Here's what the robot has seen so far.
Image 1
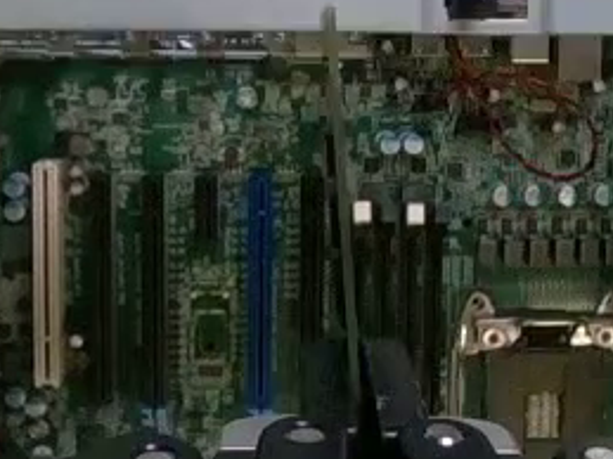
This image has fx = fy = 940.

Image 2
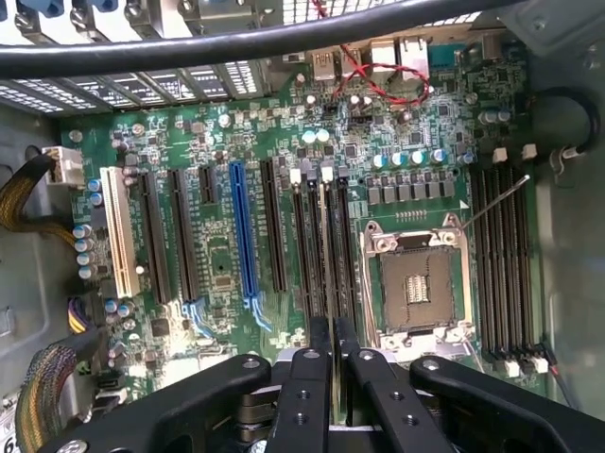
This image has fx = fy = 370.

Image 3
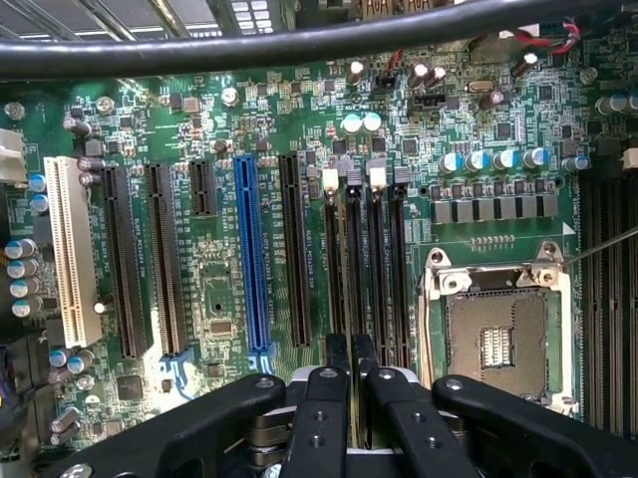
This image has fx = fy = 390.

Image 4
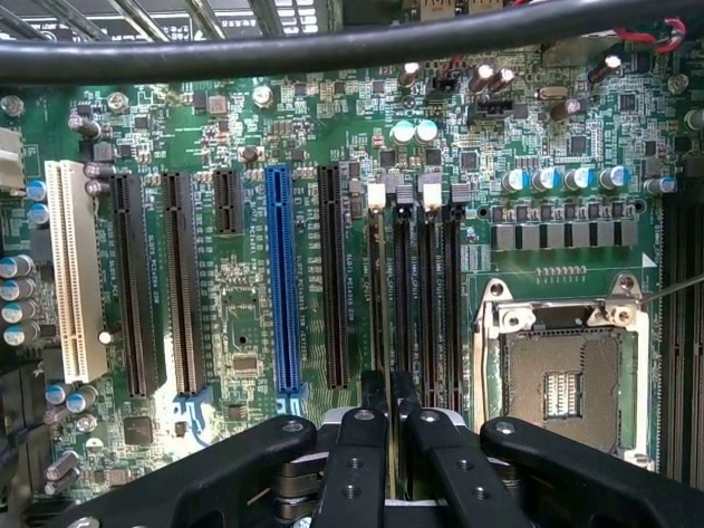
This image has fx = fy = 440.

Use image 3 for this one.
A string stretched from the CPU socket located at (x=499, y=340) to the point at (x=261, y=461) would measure 140 mm.
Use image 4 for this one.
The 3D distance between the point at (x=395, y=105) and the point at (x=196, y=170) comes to 86 mm.
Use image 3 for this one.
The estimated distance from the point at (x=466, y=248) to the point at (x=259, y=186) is 105 mm.
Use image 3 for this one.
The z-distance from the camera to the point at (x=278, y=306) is 192 mm.
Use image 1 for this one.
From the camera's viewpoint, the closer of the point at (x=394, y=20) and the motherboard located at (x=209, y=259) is the point at (x=394, y=20).
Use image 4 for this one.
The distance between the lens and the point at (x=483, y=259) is 185 mm.
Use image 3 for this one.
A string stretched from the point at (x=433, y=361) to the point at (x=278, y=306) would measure 81 mm.
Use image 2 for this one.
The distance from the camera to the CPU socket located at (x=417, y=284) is 263 mm.
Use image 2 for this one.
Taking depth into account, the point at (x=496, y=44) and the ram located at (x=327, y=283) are 189 mm apart.
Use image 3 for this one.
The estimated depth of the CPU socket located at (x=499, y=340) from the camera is 194 mm.
